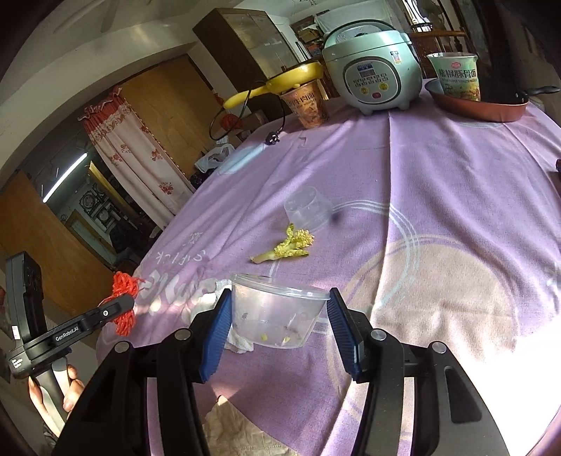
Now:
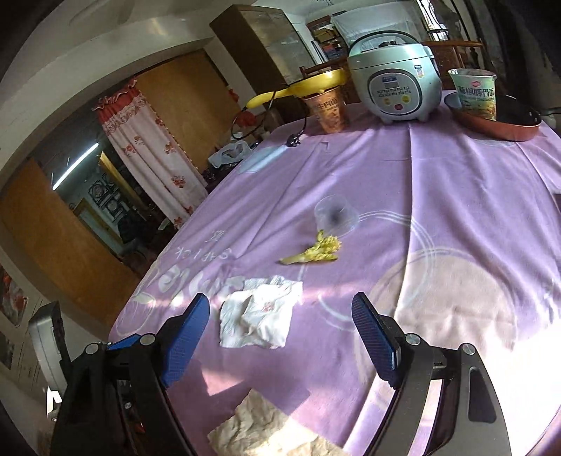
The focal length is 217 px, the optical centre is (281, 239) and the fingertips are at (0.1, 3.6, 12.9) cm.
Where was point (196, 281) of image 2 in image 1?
[172, 285]
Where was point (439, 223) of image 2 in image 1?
[421, 210]
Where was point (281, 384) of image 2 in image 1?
[250, 392]
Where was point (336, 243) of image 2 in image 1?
[307, 237]
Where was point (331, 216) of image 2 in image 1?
[302, 210]
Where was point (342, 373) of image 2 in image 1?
[313, 380]
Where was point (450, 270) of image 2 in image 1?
[435, 260]
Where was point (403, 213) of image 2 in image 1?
[381, 202]
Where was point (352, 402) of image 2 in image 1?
[326, 412]
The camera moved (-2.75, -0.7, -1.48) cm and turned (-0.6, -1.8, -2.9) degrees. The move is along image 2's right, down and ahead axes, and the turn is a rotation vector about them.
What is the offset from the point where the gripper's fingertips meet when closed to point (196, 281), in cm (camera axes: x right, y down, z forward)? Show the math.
Match in image 1: (172, 285)
Lens distortion: too large to triangulate
Estimated depth ≈ 32.5 cm
Right of the camera ≈ -13.8 cm
Down from the camera ≈ 6.8 cm
Offset = (right, down, depth) - fingertips = (-13.8, 6.8, 32.5) - (0.1, 3.6, 12.9) = (-13.9, 3.2, 19.6) cm
If I closed now, would that point be between the fingertips? no
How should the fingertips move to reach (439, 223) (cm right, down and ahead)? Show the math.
Match in image 1: (421, 210)
Lens distortion: too large to triangulate
Estimated depth ≈ 19.1 cm
Right of the camera ≈ 17.3 cm
Down from the camera ≈ -1.7 cm
Offset = (right, down, depth) - fingertips = (17.3, -1.7, 19.1) - (0.1, 3.6, 12.9) = (17.2, -5.3, 6.2) cm
If I closed now, would that point be between the fingertips? no
